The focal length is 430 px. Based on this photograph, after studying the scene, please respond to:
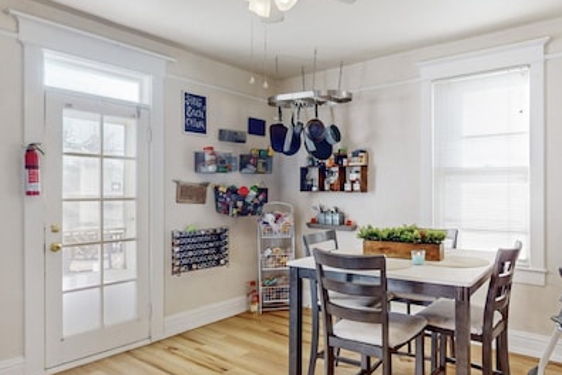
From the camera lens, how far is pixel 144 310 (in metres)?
3.74

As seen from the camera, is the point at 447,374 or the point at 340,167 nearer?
the point at 447,374

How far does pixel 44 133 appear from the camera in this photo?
3.20 metres

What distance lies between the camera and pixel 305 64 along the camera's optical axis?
4.29 m

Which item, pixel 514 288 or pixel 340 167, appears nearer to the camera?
pixel 514 288

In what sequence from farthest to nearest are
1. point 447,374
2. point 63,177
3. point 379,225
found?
point 379,225 → point 63,177 → point 447,374

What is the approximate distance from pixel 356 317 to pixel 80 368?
7.66 ft

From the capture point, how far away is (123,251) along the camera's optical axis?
3639 mm

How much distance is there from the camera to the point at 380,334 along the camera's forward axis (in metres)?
2.00

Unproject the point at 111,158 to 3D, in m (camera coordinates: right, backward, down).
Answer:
(-1.29, -3.55, -0.22)

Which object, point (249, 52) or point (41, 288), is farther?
point (249, 52)

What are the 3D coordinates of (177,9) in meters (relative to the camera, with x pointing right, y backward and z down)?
(-0.70, -3.13, -1.23)

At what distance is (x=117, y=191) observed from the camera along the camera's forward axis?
3602 millimetres

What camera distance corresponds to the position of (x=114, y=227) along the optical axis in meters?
3.59

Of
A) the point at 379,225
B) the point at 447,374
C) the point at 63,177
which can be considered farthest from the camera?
the point at 379,225

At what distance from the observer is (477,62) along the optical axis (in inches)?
130

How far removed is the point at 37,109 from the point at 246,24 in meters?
1.56

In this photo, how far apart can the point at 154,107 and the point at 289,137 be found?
47.5 inches

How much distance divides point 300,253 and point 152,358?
6.08 feet

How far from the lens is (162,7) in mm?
3119

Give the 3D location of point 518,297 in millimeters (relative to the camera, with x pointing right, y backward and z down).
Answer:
(1860, -3113, 858)

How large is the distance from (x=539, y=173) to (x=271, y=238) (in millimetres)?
2705

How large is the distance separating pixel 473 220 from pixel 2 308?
3447mm
